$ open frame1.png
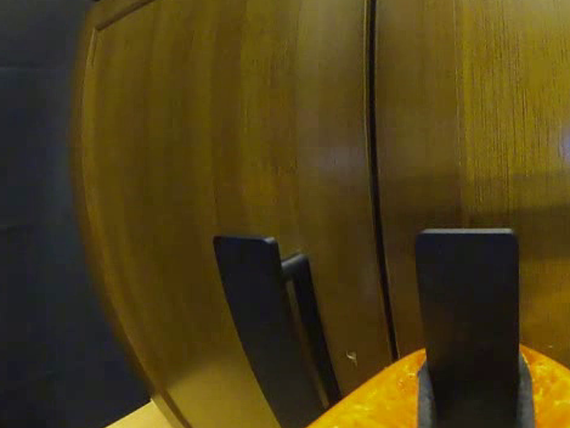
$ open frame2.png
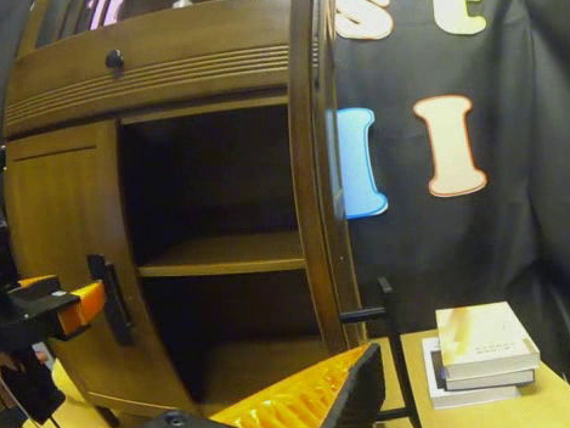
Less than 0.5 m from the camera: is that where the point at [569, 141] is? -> No
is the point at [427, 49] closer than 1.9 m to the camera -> Yes
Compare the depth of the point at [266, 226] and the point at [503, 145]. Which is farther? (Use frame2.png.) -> Looks like the point at [503, 145].
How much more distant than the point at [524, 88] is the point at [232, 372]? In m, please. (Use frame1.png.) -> Estimated 0.136 m.
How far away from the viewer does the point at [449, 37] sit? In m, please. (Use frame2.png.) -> Its depth is about 1.083 m.
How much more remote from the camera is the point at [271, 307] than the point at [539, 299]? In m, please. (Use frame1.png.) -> The point at [271, 307] sits 0.033 m further back.
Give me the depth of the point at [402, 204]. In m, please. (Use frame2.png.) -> The depth is 1.094 m.
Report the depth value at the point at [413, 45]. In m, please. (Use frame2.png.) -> Estimated at 1.094 m.
